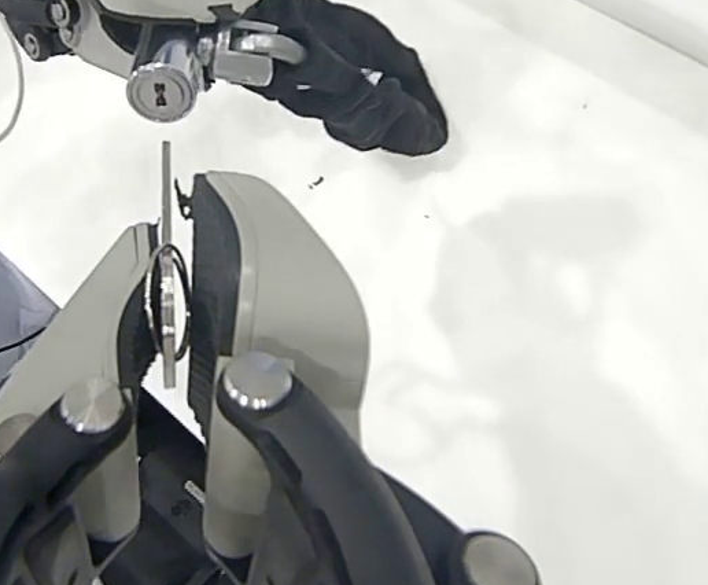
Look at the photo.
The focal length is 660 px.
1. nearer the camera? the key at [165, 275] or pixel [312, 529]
Pixel [312, 529].
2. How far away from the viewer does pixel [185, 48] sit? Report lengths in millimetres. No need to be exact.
167 mm.
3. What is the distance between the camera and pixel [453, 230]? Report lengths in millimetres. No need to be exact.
455 mm.
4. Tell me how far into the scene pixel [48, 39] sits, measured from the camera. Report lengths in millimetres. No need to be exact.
205 mm.
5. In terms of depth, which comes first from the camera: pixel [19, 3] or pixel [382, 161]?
Pixel [19, 3].
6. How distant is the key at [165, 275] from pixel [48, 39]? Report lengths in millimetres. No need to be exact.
147 mm.
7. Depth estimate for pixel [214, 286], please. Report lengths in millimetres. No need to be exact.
106 mm.
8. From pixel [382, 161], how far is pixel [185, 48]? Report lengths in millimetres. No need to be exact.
303 mm.
